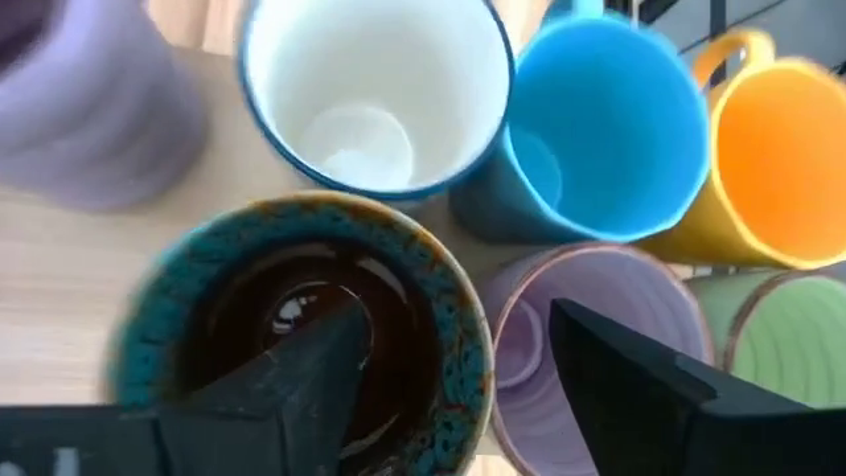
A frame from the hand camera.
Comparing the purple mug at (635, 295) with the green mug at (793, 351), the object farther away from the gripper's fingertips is the green mug.
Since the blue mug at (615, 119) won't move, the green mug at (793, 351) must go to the left in the image to meet it.
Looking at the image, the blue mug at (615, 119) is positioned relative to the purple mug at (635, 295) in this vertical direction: up.
